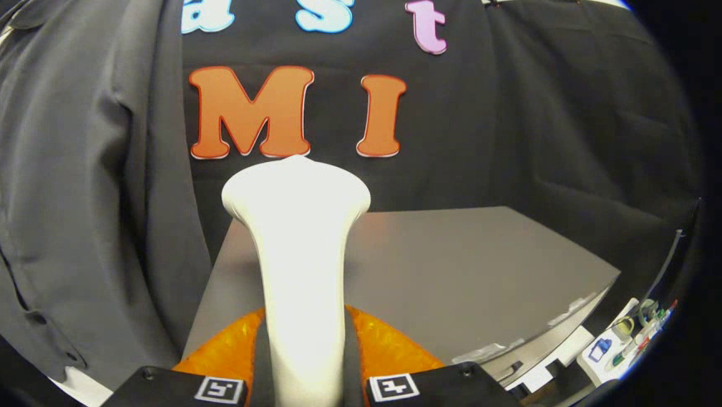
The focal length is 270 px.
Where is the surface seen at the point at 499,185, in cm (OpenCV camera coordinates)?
(68.6, -9.5, 121.7)

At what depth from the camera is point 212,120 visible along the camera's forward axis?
2.155ft

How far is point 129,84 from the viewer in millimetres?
103

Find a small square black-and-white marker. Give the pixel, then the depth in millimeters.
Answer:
(392, 387), 65 millimeters

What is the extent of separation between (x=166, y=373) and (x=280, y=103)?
837 mm

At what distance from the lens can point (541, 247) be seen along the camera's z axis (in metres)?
0.387

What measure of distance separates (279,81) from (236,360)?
83.8 centimetres

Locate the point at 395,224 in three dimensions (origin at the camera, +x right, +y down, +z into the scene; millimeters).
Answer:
(58, 40, 446)

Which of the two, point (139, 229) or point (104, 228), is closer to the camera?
point (104, 228)

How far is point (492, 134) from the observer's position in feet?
3.877

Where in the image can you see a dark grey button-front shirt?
(62,181)

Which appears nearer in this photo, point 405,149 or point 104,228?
point 104,228

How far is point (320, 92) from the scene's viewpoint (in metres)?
0.826

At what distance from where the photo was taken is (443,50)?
0.944m

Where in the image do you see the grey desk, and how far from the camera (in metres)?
[476,264], 0.333 metres

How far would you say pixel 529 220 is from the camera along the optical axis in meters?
0.516

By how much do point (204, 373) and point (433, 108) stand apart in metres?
1.138

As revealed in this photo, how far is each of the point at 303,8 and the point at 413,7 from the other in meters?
0.479

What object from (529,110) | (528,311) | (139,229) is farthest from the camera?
(529,110)

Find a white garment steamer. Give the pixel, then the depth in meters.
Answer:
(301, 256), 0.123 meters

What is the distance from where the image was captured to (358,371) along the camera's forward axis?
82mm
